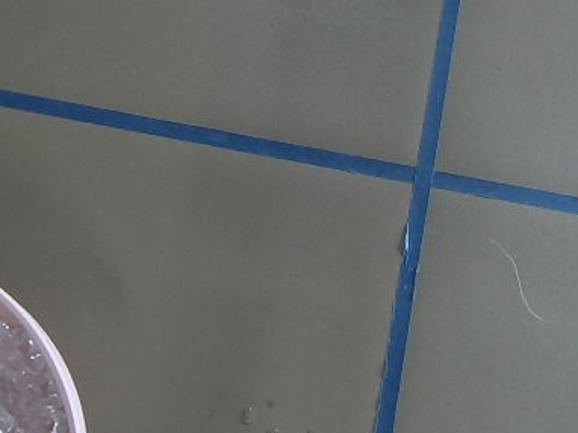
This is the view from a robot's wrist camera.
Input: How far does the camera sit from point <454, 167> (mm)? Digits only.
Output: 403
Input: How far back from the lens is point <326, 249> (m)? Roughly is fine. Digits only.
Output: 0.40
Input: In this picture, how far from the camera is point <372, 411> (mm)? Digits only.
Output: 382
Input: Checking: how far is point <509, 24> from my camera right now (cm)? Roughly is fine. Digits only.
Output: 42
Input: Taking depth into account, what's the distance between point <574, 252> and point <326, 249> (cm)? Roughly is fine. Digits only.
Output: 14
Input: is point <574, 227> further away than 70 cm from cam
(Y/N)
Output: N.
